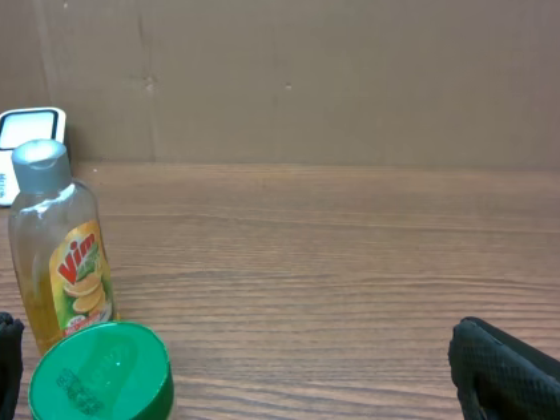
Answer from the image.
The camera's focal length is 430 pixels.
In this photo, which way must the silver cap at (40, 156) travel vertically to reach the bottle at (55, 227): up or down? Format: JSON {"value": "down"}
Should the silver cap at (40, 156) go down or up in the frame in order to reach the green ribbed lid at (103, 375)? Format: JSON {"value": "down"}
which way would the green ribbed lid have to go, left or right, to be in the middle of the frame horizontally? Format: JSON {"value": "right"}
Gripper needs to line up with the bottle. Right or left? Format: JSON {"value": "left"}
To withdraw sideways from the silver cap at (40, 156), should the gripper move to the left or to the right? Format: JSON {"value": "right"}
